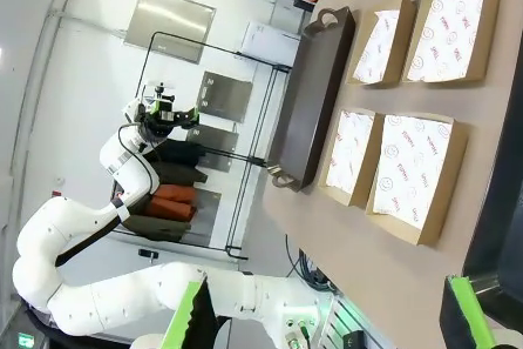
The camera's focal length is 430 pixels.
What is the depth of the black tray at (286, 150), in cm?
98.4
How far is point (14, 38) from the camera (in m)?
2.480
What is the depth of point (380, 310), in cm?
53.2
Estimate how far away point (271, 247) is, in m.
3.578
